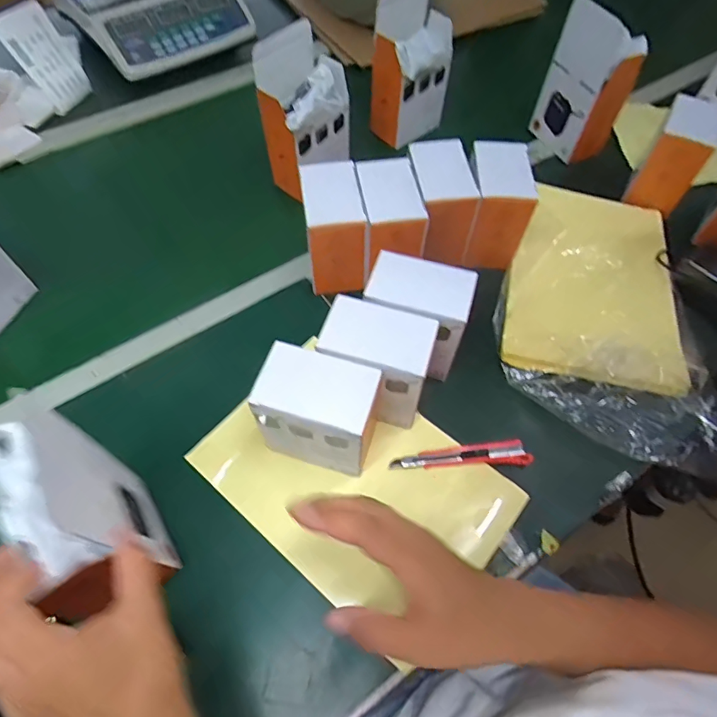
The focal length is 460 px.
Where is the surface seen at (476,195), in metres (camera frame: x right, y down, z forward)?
(0.128, -0.177, 0.503)

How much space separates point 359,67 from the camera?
814 millimetres

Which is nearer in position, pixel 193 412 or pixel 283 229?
pixel 193 412

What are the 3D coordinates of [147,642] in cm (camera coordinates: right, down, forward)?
(-12.4, 16.6, 27.1)

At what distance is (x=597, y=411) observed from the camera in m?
0.46

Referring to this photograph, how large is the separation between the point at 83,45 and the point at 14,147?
286 millimetres

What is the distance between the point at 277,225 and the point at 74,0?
44.9 cm

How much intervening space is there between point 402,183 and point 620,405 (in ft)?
1.07

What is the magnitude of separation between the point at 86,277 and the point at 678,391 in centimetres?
86.6

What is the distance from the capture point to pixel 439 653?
0.927ft

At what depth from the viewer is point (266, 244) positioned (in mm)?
803

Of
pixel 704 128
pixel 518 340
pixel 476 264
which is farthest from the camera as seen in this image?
pixel 704 128

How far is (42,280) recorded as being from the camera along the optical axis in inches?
29.43

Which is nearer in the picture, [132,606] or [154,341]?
[132,606]

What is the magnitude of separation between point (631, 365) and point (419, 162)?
318 millimetres

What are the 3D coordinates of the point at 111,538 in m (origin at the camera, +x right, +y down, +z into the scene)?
(-0.161, 0.117, 0.301)

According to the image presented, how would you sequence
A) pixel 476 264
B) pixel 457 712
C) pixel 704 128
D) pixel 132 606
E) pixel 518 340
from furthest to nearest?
1. pixel 704 128
2. pixel 476 264
3. pixel 518 340
4. pixel 457 712
5. pixel 132 606

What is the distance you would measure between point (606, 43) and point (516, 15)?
1.949ft

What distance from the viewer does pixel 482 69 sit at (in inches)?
51.87

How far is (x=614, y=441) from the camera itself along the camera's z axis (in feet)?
1.52

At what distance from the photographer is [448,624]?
28.3cm

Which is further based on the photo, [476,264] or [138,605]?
[476,264]

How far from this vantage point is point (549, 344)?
49.3 cm
